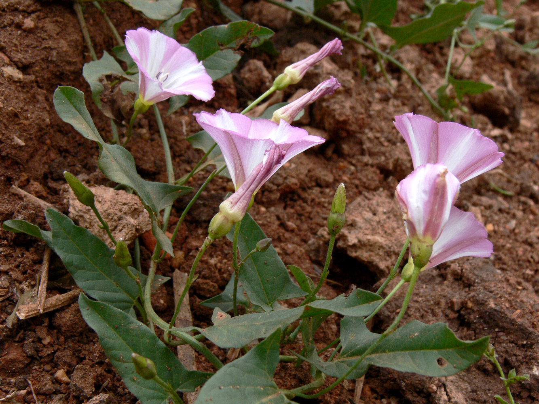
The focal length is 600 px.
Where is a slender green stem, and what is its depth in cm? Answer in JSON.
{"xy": [379, 337], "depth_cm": 11.2}
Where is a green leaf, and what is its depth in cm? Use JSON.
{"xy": [402, 350], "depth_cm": 11.5}
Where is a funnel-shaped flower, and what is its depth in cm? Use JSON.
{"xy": [253, 142], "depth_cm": 11.5}
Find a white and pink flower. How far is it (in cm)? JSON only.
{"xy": [166, 68], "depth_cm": 15.0}
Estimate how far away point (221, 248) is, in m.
0.163
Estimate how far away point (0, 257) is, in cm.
13.8
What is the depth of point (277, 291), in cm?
13.2
